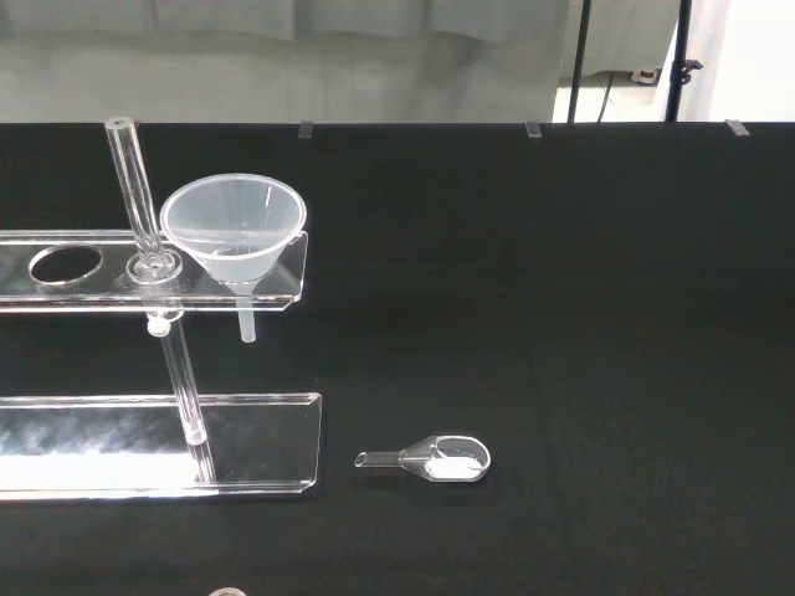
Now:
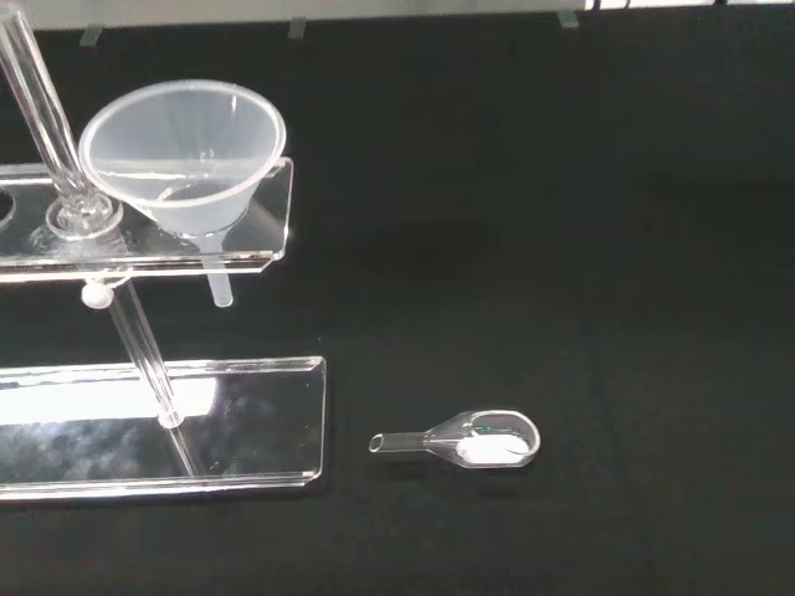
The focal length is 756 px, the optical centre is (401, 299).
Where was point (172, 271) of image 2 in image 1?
[214, 308]
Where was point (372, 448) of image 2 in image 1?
[356, 464]
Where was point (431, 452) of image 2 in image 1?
[404, 468]
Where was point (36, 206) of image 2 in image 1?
[118, 260]
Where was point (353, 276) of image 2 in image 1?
[346, 331]
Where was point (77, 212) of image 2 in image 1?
[149, 265]
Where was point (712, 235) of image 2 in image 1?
[640, 309]
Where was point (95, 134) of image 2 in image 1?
[170, 208]
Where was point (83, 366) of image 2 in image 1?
[124, 395]
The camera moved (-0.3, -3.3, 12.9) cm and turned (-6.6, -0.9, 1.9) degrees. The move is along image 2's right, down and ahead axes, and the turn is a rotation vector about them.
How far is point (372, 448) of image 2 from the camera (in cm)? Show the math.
Match in image 1: (356, 464)
Lens distortion: small
Without the rotation = (356, 464) rotated by (6.6, 0.9, -1.9) degrees = (373, 376)
Disparity in y = 376 - 448 = -72 px
Pixels from centre = 376 - 299 = 77 px
Depth = (focal length × move down - pixels from centre × move ahead) / disparity = (756 × (-3.3) - 77 × 12.9) / (-72) = (-2494.8 - 993.3) / (-72) = -3488.1 / (-72) = 48.4 cm
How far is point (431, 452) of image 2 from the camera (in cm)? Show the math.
Match in image 1: (404, 468)
Lens distortion: small
Without the rotation = (404, 468) rotated by (6.6, 0.9, -1.9) degrees = (420, 378)
Disparity in y = 378 - 452 = -74 px
Pixels from centre = 378 - 299 = 79 px
Depth = (focal length × move down - pixels from centre × move ahead) / disparity = (756 × (-3.3) - 79 × 12.9) / (-74) = (-2494.8 - 1019.1) / (-74) = -3513.9 / (-74) = 47.5 cm
